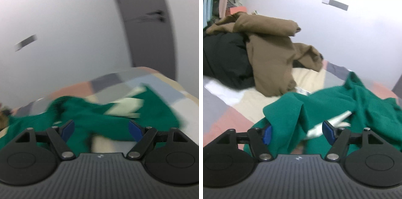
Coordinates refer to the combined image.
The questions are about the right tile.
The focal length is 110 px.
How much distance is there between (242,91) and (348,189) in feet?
1.323

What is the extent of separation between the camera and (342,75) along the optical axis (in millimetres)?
651

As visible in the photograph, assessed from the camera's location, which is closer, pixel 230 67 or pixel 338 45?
pixel 230 67

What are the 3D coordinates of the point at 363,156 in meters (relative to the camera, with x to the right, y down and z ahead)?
(0.038, 0.035, 0.056)

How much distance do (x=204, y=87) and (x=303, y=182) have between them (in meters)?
0.459

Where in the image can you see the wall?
(360, 38)

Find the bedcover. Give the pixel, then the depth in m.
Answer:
[215, 110], 0.274 m

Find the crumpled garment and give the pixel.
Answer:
(353, 99)

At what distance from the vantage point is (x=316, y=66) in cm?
60.9

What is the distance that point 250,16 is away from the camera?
347 mm

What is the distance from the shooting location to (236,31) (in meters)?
0.365

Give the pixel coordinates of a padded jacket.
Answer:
[218, 61]

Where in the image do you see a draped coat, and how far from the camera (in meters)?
(272, 61), 0.383 meters

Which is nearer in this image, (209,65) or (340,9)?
(209,65)

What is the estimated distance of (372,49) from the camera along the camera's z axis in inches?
53.27

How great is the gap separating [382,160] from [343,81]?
2.027 ft

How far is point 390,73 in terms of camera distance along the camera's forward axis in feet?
4.791

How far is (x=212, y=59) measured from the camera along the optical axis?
0.306m

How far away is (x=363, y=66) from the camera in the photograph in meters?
1.557

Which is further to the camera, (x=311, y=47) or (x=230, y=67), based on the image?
(x=311, y=47)

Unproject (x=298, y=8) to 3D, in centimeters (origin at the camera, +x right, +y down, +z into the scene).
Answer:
(-4.3, -129.0, 123.0)

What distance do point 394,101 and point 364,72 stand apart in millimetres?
1290
